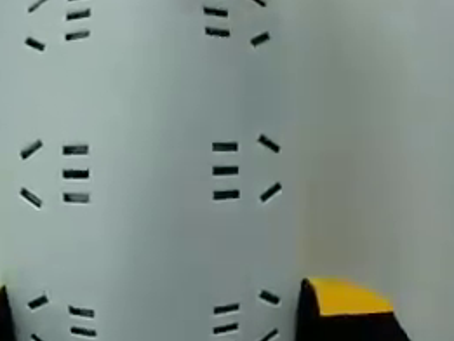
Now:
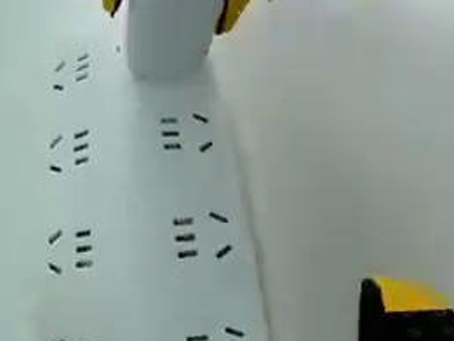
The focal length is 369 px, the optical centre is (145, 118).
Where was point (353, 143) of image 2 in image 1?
[406, 70]
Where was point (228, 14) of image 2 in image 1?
moved
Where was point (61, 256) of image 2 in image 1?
[41, 181]
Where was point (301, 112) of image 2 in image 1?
[356, 16]
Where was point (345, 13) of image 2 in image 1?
out of view
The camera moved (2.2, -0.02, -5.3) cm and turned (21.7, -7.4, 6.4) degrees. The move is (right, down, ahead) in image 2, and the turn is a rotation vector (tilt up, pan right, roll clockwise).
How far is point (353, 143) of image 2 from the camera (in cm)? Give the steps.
Same point in image 1: (406, 70)
Lens distortion: too large to triangulate
Depth by eye ≈ 17.0 cm
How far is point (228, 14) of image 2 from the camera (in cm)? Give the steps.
Same point in image 1: it moved, so can't triangulate
Depth by eye ≈ 15.2 cm
